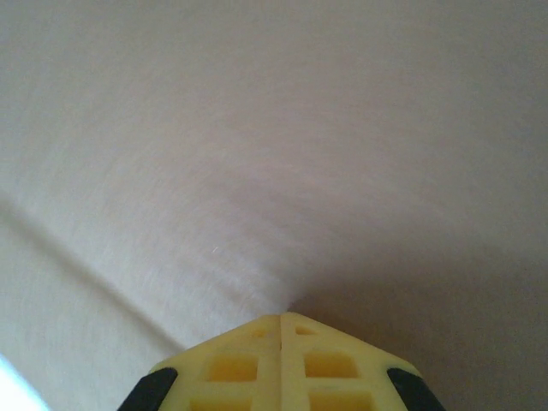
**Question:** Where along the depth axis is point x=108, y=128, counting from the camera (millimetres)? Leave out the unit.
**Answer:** 129

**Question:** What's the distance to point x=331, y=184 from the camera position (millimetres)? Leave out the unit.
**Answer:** 99

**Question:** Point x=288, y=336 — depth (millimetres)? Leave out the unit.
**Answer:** 76

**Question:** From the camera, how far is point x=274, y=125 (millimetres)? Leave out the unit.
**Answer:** 107

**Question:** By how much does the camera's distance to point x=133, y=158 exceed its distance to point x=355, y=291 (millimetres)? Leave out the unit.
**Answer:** 30

